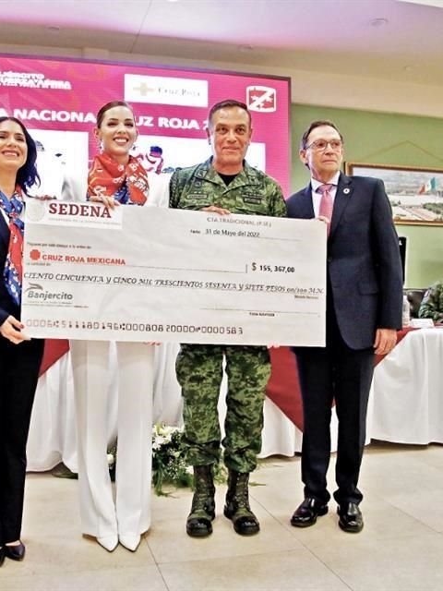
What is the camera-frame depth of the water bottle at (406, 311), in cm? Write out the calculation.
Opposite edges: (406, 295), (405, 328)
Physical size parallel to the image plane ≈ 19.4 cm
Apparent size = √((406 - 405)² + (328 - 295)²) = 33 px
Focal length ≈ 540 px
Distance = focal length · physical size / apparent size = 540 · 19.4 / 33 = 317.5 cm
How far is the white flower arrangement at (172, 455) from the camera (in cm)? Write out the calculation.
Opposite edges: (165, 425), (167, 495)
Physical size parallel to the image plane ≈ 32.4 cm
Apparent size = √((167 - 165)² + (495 - 425)²) = 70 px
Distance = focal length · physical size / apparent size = 540 · 32.4 / 70 = 249.9 cm
